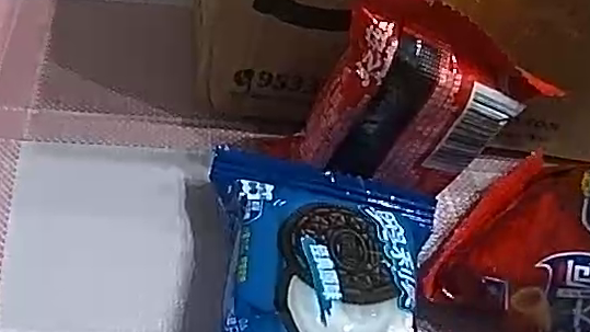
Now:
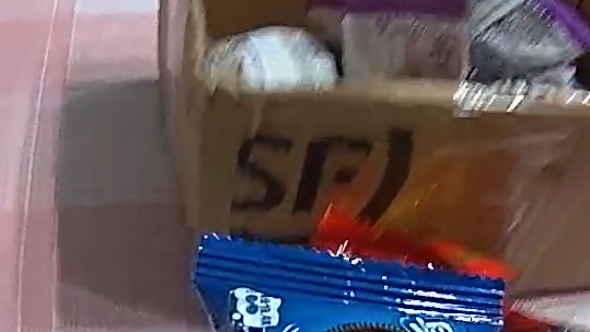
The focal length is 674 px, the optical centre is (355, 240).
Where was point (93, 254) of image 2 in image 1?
[88, 42]
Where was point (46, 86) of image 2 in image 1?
out of view
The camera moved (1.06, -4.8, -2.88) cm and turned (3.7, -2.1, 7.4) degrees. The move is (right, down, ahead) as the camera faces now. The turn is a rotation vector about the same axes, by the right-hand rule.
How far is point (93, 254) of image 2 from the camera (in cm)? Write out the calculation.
Same point in image 1: (88, 42)
Lens distortion: too large to triangulate
Depth ≈ 24.9 cm
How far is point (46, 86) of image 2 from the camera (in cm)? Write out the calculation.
Same point in image 1: out of view, so can't triangulate
Depth ≈ 30.9 cm
